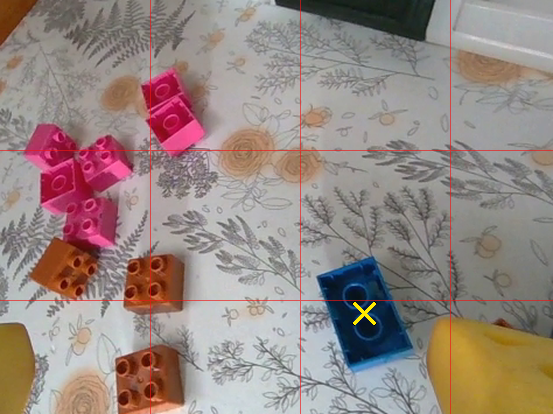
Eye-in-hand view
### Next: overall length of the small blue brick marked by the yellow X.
47 mm

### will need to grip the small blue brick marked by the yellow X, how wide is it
31 mm

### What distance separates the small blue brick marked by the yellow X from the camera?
222 mm

